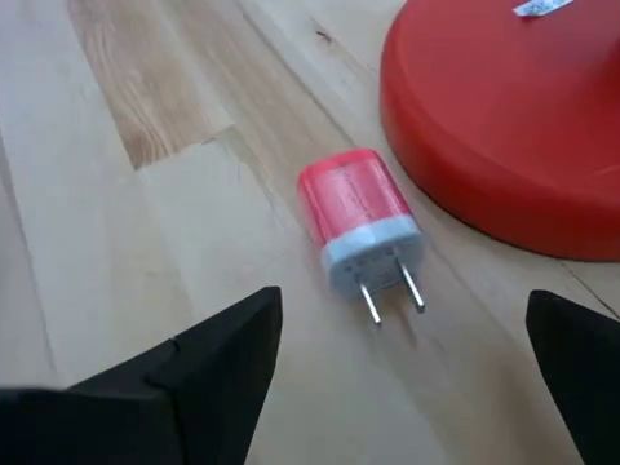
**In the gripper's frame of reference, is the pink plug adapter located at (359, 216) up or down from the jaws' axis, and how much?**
up: 2.0 cm

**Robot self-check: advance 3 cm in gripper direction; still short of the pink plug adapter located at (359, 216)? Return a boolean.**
false

